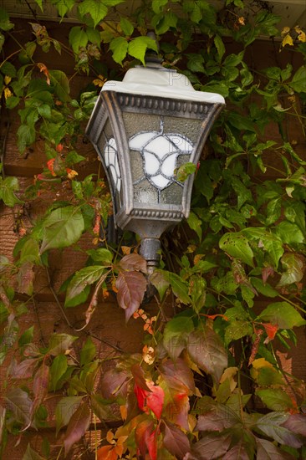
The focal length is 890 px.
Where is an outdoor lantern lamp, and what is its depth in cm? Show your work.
Position in the image: (151, 146)
Opposite edges: (148, 265), (156, 63)
Apparent span = √((156 − 148)² + (265 − 63)²) = 202 px
Physical span ≈ 33.6 cm
Depth = focal length × physical span ÷ apparent span = 890 × 33.6 ÷ 202 = 148.0 cm
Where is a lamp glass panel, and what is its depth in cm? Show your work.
Position in the image: (159, 155)
Opposite edges: (155, 203), (162, 115)
Apparent span = √((162 − 155)² + (203 − 115)²) = 88 px
Physical span ≈ 14.6 cm
Depth = focal length × physical span ÷ apparent span = 890 × 14.6 ÷ 88 = 147.7 cm
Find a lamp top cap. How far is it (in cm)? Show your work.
Position in the image: (160, 84)
Opposite edges: (107, 81), (222, 96)
Apparent span = √((222 − 107)² + (96 − 81)²) = 116 px
Physical span ≈ 19.7 cm
Depth = focal length × physical span ÷ apparent span = 890 × 19.7 ÷ 116 = 151.1 cm
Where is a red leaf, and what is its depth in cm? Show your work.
Position in the image: (77, 426)
Opposite edges: (65, 454), (87, 405)
Apparent span = √((87 − 65)² + (454 − 405)²) = 54 px
Physical span ≈ 8.9 cm
Depth = focal length × physical span ÷ apparent span = 890 × 8.9 ÷ 54 = 146.7 cm
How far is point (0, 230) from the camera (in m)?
1.75
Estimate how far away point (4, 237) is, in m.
1.75
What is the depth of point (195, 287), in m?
1.59
